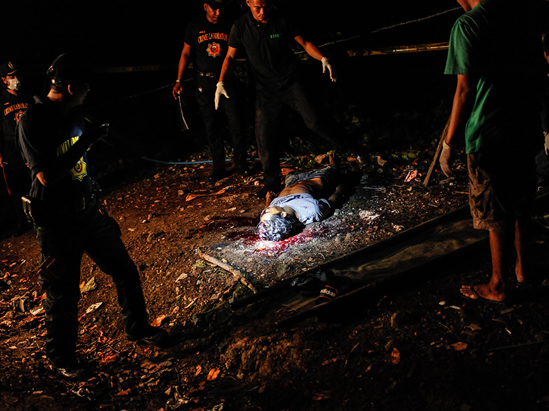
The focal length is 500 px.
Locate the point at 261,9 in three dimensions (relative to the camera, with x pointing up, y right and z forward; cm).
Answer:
(209, -13, 529)

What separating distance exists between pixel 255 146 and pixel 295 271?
4.48 metres

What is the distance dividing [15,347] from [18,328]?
0.45 metres

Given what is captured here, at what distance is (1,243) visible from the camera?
675 centimetres

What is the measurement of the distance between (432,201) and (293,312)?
2.20 metres

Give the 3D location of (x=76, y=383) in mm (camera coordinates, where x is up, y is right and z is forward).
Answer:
(-1339, -1492, 3800)

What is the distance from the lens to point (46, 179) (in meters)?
3.32

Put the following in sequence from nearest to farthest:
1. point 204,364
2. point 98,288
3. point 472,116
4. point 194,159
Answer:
point 472,116 < point 204,364 < point 98,288 < point 194,159

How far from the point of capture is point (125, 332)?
412cm

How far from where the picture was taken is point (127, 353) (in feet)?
13.8

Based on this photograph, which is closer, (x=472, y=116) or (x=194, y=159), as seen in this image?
(x=472, y=116)

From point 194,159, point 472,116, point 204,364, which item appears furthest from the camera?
point 194,159

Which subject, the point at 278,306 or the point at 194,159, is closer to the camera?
the point at 278,306

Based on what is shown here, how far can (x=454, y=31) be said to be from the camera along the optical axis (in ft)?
9.50

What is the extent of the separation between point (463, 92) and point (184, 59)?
179 inches

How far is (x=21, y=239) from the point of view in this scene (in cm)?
668

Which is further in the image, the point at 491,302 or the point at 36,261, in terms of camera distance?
the point at 36,261

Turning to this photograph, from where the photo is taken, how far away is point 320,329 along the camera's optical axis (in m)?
3.55

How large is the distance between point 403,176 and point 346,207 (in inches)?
38.8

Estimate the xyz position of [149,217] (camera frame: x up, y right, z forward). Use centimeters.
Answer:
(-15, -156, 629)

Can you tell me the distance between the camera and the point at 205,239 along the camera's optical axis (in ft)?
17.3

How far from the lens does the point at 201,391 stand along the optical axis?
3484mm

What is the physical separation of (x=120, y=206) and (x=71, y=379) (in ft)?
11.4
